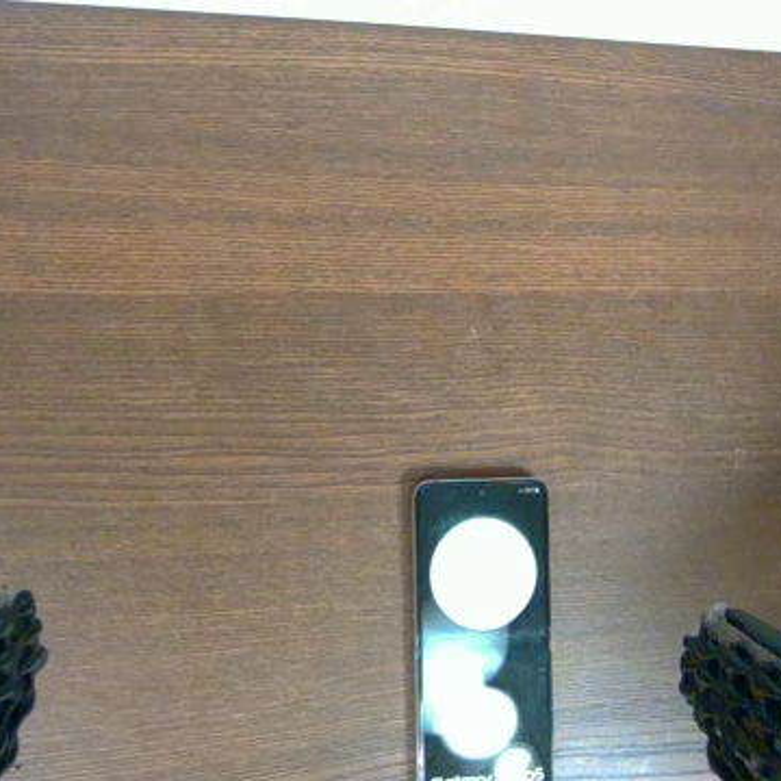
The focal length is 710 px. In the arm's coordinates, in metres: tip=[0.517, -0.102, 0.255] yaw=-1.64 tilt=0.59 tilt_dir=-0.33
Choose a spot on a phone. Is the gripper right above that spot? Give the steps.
Phone: pixel (480, 545)
Going straight down, the gripper lands at: (285, 516)
Offset right in the picture ≈ 0.099 m
Offset up in the picture ≈ -0.015 m
Picture right, in the arm's axes = (cos(yaw), sin(yaw)) = (cos(-1.64), sin(-1.64)) = (-0.069, -0.998)
Picture up, in the arm's axes = (-sin(yaw), cos(yaw)) = (0.998, -0.069)
Move = offset right * picture right + offset up * picture up = 0.099 * (-0.069, -0.998) + (-0.015) * (0.998, -0.069) = (-0.022, -0.098) m
New position = tip + move = (0.517, -0.102) + (-0.022, -0.098) = (0.495, -0.200) m
Length of the move = sqrt((-0.022)^2 + (-0.098)^2) = 0.100 m
Lined up (within 0.02 m)? 0.100 >= 0.02, so no
